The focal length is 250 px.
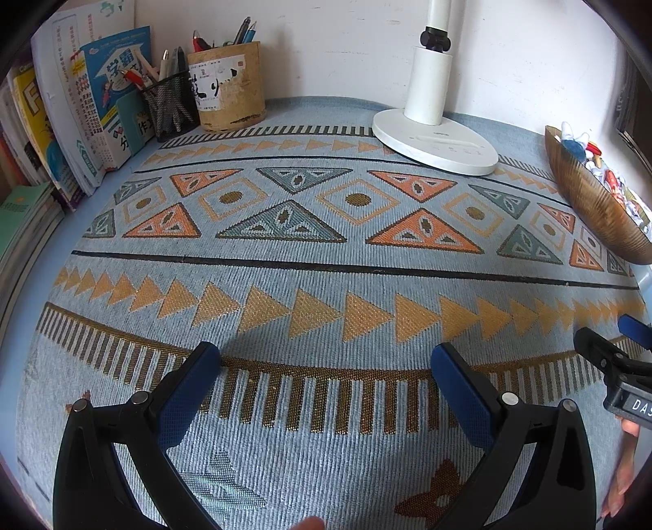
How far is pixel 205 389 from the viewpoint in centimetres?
8.9

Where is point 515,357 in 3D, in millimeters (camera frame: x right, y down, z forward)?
(110, 49, 105)

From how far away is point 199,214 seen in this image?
174 mm

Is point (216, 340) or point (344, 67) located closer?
point (216, 340)

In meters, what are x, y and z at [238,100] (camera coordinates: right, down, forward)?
(-0.104, -0.211, 0.242)

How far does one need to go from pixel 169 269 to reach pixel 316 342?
10.7 cm

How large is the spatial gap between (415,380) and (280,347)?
66mm

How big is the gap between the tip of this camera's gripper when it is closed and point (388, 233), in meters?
0.08

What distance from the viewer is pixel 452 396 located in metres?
0.08

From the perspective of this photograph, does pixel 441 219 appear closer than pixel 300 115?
Yes

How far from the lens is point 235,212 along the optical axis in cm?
17.3

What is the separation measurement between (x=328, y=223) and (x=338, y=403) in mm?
111

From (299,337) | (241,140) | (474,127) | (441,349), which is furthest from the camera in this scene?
(474,127)

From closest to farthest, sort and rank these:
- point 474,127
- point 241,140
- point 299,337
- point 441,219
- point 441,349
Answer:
point 441,349 → point 299,337 → point 441,219 → point 241,140 → point 474,127

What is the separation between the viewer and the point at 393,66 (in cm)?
25.3

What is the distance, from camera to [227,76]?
0.21m

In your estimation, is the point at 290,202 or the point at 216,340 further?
the point at 290,202

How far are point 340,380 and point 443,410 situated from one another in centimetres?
5.2

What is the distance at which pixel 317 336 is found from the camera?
0.12m

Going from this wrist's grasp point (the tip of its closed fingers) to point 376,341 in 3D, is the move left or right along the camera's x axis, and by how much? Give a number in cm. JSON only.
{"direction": "right", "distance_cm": 2.6}

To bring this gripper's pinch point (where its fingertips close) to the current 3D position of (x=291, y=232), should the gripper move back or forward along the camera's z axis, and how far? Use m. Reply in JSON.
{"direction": "forward", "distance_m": 0.029}

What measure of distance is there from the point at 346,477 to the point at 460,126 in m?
0.38

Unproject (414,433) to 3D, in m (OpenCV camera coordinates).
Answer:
(0.040, 0.072, 0.089)

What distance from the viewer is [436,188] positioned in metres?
0.19

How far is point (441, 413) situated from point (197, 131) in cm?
40.4

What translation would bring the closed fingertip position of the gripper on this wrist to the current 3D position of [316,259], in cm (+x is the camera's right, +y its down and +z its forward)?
(-0.4, -4.2, 1.6)

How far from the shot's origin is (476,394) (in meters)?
0.07
